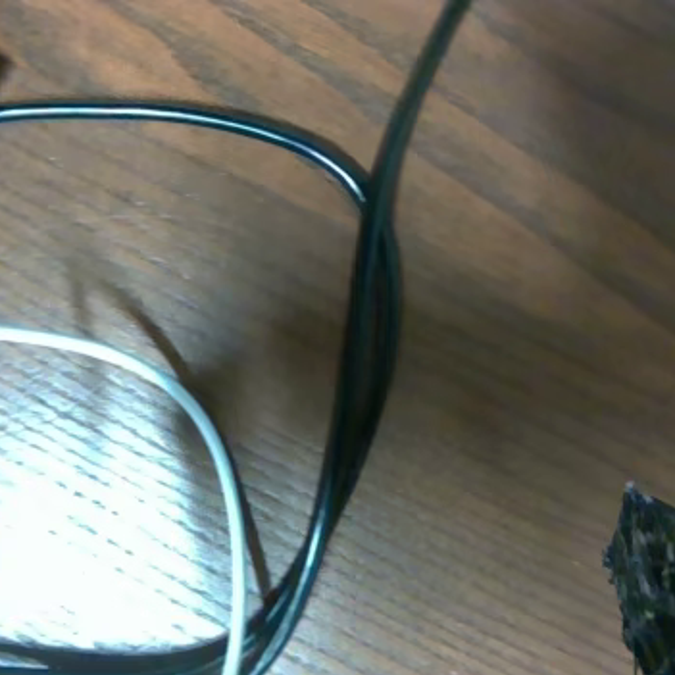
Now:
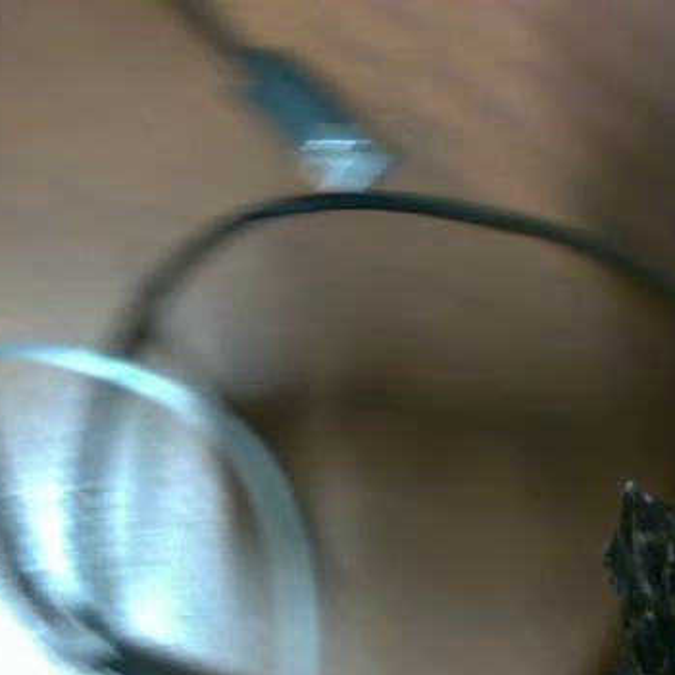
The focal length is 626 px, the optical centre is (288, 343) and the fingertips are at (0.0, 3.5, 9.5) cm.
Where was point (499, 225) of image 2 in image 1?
[125, 116]
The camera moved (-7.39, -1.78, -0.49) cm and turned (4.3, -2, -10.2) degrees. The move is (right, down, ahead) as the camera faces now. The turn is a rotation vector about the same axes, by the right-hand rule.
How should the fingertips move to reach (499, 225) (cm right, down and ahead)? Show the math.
In image 1: (125, 116)
Lens distortion: small
Corrected for the turn = (125, 116) rotated by (-4.3, 2, 10.2) degrees = (189, 147)
Shift in x = 189 − 499 = -310 px
Pixels from centre = 189 − 288 = -99 px
Depth = (focal length × move right − pixels from centre × move ahead) ÷ shift = (626 × (-7.39) − (-99) × (-0.49)) ÷ (-310) = (-4626.14 − 48.51) ÷ (-310) = -4674.65 ÷ (-310) = 15.1 cm
Right of the camera = (x − centre x) × depth ÷ focal length = (499 − 288) × 15.1 ÷ 626 = 5.1 cm
Down from the camera = (y − centre y) × depth ÷ focal length = (225 − 343) × 15.1 ÷ 626 = -2.8 cm
Offset = (right, down, depth) − fingertips = (5.1, -2.8, 15.1) − (0.0, 3.5, 9.5) = (5.1, -6.3, 5.6) cm
If I closed now, would that point be between the fingertips? no
